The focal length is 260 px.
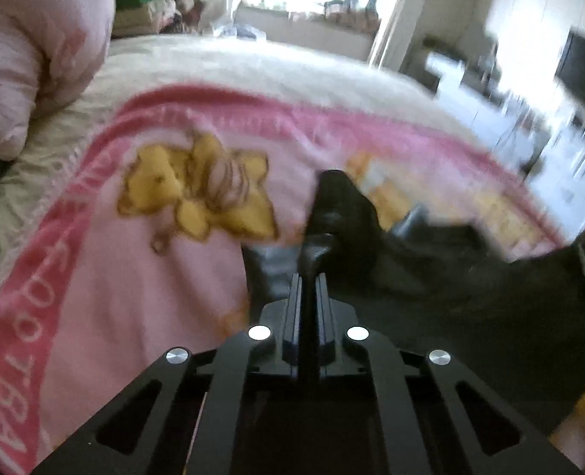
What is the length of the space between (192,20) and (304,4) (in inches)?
45.51

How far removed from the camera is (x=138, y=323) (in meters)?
0.179

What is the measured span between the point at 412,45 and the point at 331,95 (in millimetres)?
2297

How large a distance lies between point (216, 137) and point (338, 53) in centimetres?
248.8

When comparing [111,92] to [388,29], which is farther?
[388,29]

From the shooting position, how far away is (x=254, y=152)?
36.7 centimetres

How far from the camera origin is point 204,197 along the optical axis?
288 millimetres

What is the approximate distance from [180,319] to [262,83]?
0.647 m

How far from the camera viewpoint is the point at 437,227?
30.6 cm

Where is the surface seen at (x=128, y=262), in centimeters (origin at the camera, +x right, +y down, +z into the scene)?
(-15.3, 2.5, 21.2)

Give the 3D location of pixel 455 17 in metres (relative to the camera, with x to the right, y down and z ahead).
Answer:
(1.667, -2.262, 1.592)

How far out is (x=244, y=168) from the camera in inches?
13.20

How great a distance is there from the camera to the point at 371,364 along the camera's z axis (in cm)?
6.4

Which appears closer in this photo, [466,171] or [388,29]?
[466,171]

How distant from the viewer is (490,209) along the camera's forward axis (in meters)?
0.411

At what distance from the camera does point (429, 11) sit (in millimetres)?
1624

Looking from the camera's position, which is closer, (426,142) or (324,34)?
(426,142)
